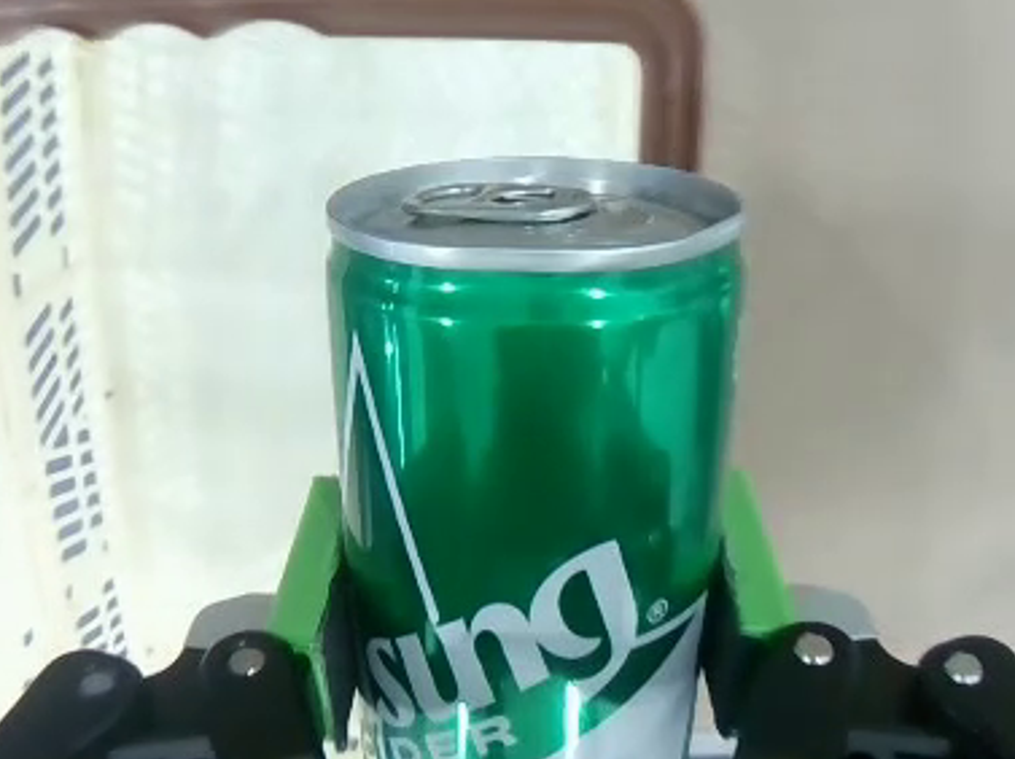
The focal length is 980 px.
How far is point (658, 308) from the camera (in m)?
0.10
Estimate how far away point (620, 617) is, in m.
0.11
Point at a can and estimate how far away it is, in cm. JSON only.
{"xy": [534, 313], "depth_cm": 10.0}
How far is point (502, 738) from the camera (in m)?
0.11
